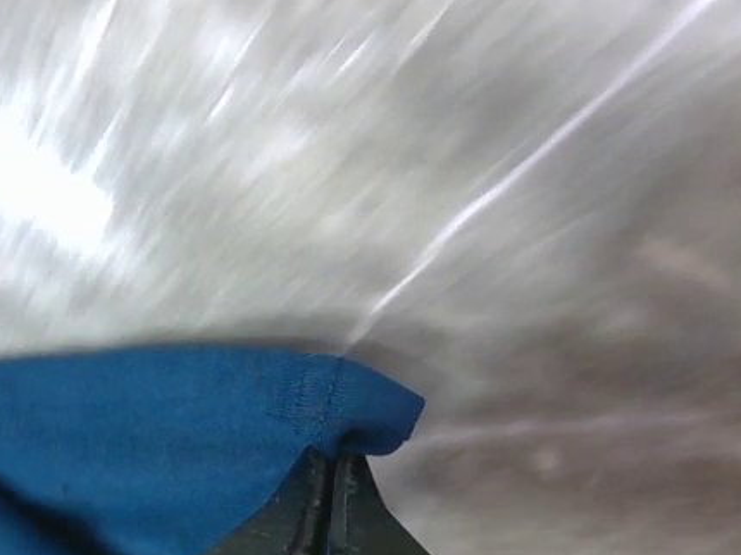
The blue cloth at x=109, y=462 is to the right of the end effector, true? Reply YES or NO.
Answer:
NO
